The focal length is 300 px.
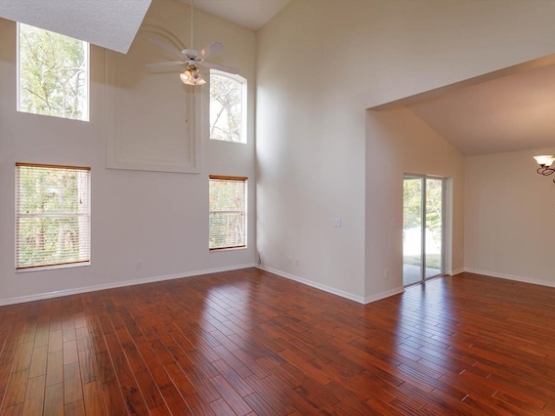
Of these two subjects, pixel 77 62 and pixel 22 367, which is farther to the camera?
pixel 77 62

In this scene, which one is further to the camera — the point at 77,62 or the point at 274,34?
the point at 274,34

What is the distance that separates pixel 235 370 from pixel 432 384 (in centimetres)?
165

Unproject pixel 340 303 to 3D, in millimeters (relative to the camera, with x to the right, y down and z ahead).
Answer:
(931, 1405, 4407)

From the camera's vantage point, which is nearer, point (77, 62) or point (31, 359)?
point (31, 359)

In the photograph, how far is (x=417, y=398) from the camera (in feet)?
7.43

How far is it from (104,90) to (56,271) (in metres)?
3.05

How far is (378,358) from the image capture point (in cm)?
283

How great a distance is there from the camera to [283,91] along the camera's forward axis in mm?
5929

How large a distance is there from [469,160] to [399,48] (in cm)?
367

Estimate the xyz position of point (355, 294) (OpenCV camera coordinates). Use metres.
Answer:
(1.18, 1.31, 4.52)

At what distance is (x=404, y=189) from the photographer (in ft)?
16.8

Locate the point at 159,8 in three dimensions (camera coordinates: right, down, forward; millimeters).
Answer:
(-2196, -3731, 5585)

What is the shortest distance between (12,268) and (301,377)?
4.50 meters

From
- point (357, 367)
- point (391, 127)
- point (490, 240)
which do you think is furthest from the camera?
point (490, 240)

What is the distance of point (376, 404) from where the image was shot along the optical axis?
2193mm

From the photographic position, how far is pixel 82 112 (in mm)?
4972

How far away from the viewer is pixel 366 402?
221 centimetres

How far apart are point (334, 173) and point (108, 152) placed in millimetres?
3829

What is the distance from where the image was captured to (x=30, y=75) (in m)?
4.57

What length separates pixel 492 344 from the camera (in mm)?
3135

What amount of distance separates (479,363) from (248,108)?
19.4 ft

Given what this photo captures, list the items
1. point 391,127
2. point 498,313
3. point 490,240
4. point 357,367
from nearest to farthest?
1. point 357,367
2. point 498,313
3. point 391,127
4. point 490,240
